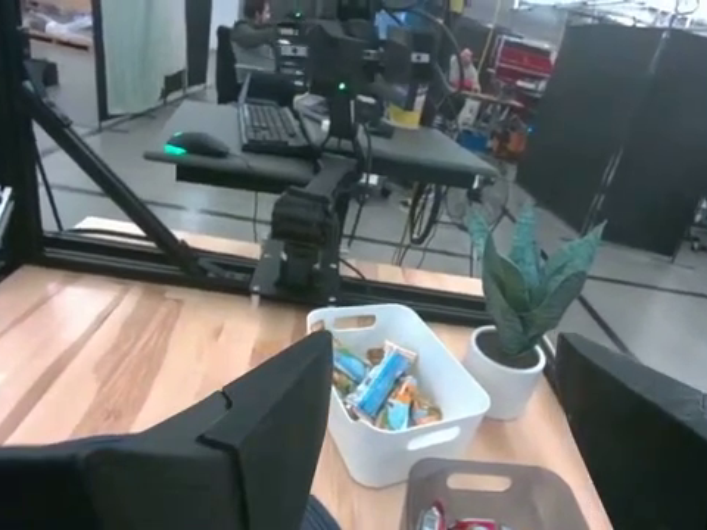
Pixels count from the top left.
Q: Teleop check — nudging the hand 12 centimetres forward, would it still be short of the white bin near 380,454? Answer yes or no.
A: Yes.
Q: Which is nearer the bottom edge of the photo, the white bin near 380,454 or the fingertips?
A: The white bin near 380,454 is nearer the bottom of the photo than the fingertips.
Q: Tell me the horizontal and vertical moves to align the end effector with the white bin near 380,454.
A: The move is 2.9 centimetres left and 25.5 centimetres down.
